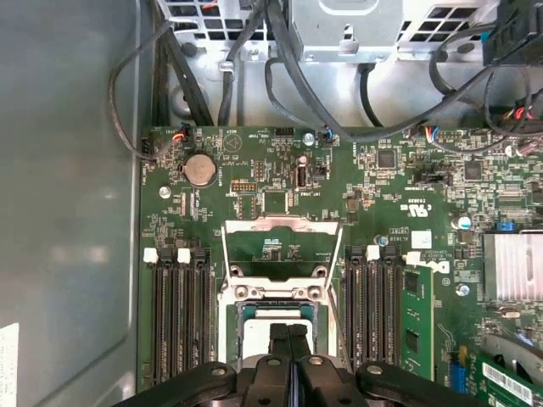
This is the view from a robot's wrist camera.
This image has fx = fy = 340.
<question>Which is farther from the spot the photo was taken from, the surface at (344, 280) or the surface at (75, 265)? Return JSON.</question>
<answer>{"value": "surface at (344, 280)"}</answer>
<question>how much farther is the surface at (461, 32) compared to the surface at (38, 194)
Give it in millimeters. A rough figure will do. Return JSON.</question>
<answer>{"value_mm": 87}</answer>
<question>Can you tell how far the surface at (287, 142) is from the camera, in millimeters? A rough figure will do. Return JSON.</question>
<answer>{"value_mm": 224}</answer>
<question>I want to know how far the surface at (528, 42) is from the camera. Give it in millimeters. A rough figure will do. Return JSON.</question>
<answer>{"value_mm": 158}</answer>
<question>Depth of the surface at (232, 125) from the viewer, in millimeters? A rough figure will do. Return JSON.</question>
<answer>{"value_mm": 240}</answer>
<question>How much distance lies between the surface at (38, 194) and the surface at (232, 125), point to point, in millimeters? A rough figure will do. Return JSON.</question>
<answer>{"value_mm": 139}</answer>
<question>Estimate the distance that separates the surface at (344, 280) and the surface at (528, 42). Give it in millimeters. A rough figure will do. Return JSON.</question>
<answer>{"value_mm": 157}</answer>
